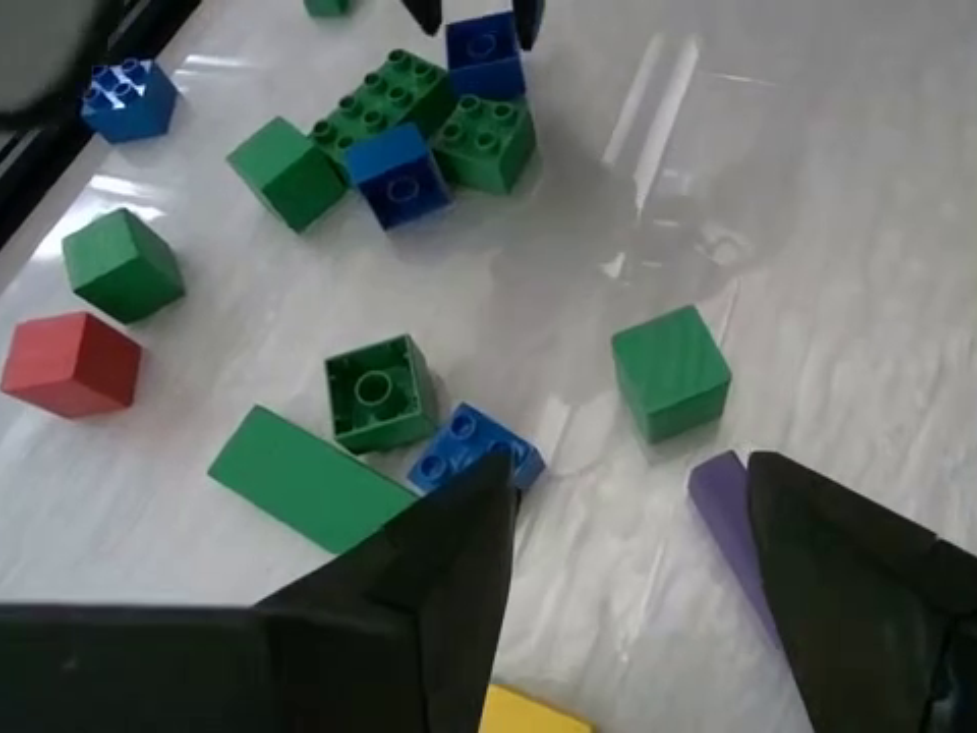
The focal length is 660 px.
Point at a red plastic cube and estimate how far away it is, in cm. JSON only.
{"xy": [72, 361], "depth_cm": 24.0}
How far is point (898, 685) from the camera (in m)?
0.065
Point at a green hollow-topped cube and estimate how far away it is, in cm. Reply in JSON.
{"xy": [379, 391], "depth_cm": 23.3}
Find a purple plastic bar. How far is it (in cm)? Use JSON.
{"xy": [725, 508], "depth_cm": 19.5}
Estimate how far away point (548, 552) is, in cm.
21.9
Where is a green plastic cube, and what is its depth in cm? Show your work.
Location: (670, 371)
Edges: (650, 320), (693, 426)
Span in pixels = sqrt((693 - 650)^2 + (426 - 320)^2) = 114 px
True span: about 3.8 cm
Depth = focal length * true span / span in pixels = 660 * 3.8 / 114 = 22.0 cm
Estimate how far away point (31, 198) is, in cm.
32.1
